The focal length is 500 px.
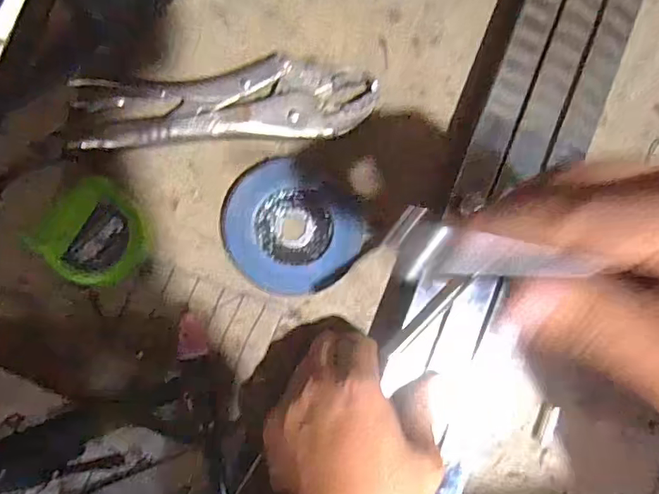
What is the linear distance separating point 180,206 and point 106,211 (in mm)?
52

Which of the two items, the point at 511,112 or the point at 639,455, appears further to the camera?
the point at 639,455

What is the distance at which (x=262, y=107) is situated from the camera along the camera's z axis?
349 millimetres

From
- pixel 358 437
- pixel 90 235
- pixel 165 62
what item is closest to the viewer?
pixel 358 437

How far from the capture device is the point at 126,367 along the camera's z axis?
1.158 ft

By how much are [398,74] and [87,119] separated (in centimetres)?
22.6

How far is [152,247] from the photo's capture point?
35.7 cm

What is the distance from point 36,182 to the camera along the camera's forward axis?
34.7 centimetres

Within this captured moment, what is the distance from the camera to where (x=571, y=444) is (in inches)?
14.86

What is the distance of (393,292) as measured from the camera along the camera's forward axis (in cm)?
37.0

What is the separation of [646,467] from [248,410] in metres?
0.30

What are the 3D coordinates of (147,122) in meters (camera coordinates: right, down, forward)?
(-0.127, -0.087, 0.350)

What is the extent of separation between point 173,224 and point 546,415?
12.12 inches

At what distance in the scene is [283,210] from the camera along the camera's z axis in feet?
1.19

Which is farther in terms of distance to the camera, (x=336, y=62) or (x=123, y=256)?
(x=336, y=62)

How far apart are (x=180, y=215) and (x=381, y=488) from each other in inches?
8.77

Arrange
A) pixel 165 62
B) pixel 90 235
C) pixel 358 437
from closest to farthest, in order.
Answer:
pixel 358 437
pixel 90 235
pixel 165 62

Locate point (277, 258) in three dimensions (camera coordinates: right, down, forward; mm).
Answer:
(-37, 8, 360)

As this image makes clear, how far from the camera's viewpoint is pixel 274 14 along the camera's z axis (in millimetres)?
367

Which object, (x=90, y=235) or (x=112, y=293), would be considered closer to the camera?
(x=90, y=235)

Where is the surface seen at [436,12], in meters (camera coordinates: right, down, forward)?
(0.080, -0.176, 0.376)

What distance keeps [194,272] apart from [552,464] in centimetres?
30.1

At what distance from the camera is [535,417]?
0.37 metres
